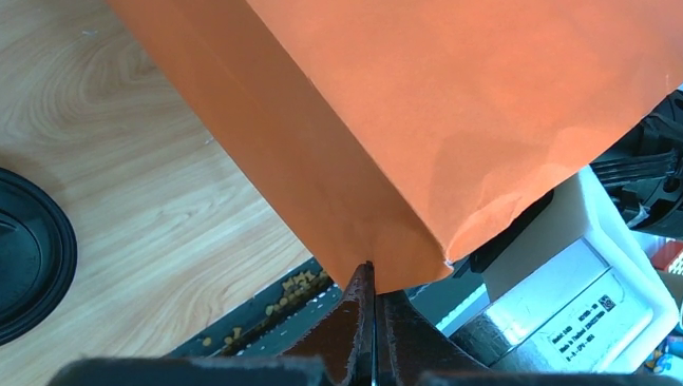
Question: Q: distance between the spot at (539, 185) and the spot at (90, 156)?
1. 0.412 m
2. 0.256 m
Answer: 2

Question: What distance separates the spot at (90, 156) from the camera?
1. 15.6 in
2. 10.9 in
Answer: 2

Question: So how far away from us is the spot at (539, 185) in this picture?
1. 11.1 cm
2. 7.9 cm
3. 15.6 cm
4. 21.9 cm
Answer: 1

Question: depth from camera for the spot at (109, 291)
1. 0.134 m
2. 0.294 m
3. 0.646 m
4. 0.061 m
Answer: 2

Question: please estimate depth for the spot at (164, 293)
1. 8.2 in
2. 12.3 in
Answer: 2

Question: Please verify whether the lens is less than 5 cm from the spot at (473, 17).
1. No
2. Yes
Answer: 1

